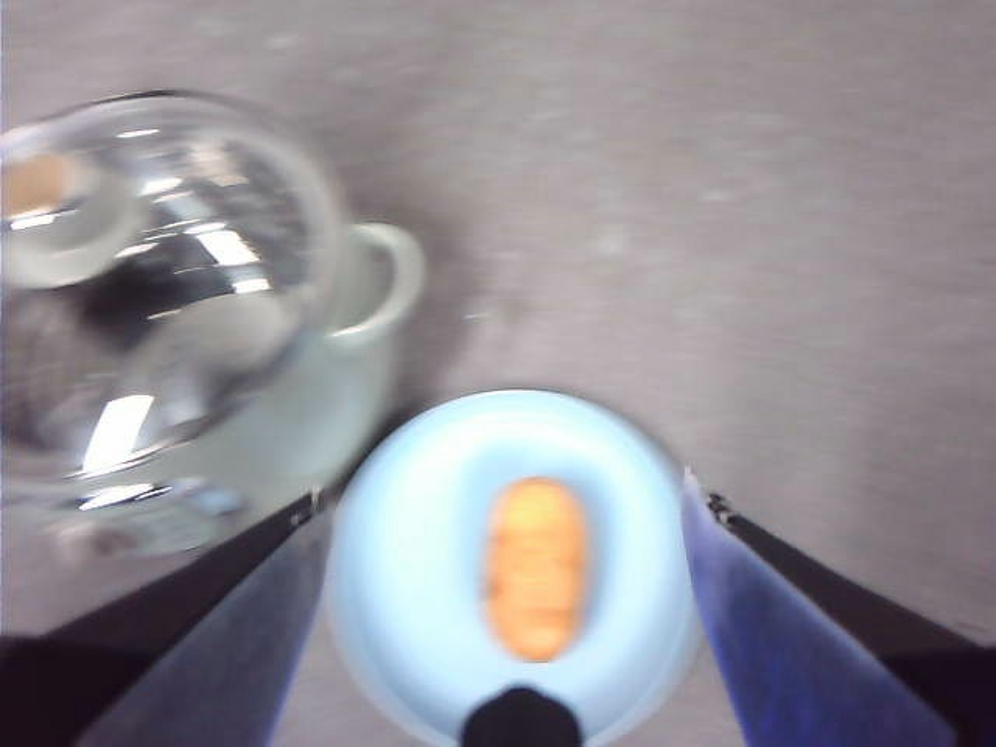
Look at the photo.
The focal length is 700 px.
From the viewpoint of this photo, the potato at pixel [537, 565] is 34.7 centimetres away.
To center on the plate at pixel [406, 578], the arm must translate left.
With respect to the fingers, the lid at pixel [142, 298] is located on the left.
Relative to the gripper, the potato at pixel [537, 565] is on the right.
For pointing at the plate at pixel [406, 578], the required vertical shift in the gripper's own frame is down.
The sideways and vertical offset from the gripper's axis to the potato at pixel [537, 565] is 1.4 centimetres right and 14.2 centimetres down.
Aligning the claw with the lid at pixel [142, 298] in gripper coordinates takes 24.3 centimetres left and 5.1 centimetres down.
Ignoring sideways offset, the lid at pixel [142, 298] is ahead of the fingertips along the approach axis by 33.9 centimetres.
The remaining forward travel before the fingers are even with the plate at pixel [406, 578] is 21.7 centimetres.
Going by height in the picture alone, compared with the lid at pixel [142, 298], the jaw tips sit lower.
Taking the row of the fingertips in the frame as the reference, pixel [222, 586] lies below it.
